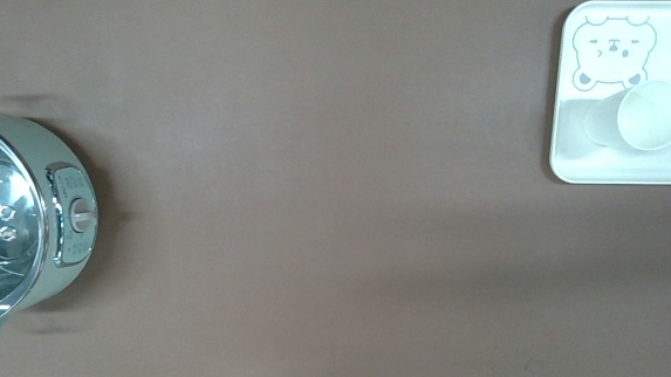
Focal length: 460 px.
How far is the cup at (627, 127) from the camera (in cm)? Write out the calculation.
Physical size: about 6.2 cm
Endpoints: (627, 90), (627, 148)
Apparent size = 148 - 90 = 58 px
Depth = focal length * physical size / apparent size = 460 * 6.2 / 58 = 49.2 cm
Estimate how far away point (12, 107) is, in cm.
59.5
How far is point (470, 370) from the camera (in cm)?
63.9
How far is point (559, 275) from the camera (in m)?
0.614
